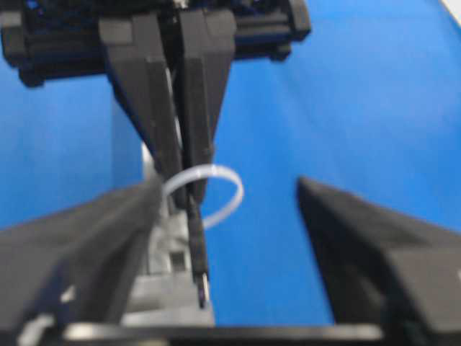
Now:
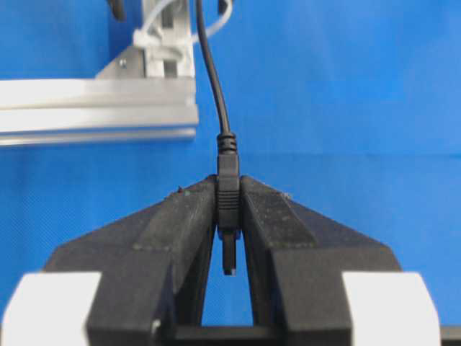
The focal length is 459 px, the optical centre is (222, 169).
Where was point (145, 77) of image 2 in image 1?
[148, 274]
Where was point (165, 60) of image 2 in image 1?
[171, 253]
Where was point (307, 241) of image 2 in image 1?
on the gripper
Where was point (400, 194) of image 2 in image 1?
out of view
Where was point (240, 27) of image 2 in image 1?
[259, 201]
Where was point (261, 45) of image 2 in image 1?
[285, 219]
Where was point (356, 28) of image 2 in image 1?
[391, 187]
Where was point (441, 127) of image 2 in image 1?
out of view
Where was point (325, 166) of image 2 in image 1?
out of view
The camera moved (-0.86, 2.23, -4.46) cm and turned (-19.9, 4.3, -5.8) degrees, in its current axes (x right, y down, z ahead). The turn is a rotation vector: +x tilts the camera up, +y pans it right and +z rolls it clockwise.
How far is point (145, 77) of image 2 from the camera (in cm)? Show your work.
In image 1: (148, 274)
Lens distortion: small
With the camera's turn undone = (148, 274) rotated by (19.9, -4.3, 5.8) degrees = (111, 103)
Disparity in x = 111 - 145 = -34 px
Pixels from centre = 111 - 222 = -111 px
Depth = (focal length * move right - pixels from centre * move ahead) / disparity = (459 * (-0.86) - (-111) * (-4.46)) / (-34) = (-394.74 - 495.06) / (-34) = -889.8 / (-34) = 26.2 cm
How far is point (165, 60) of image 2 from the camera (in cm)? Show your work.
In image 1: (171, 253)
Lens distortion: small
With the camera's turn undone = (171, 253) rotated by (19.9, -4.3, 5.8) degrees = (135, 85)
Disparity in x = 135 - 165 = -30 px
Pixels from centre = 135 - 222 = -87 px
Depth = (focal length * move right - pixels from centre * move ahead) / disparity = (459 * (-0.86) - (-87) * (-4.46)) / (-30) = (-394.74 - 388.02) / (-30) = -782.76 / (-30) = 26.1 cm
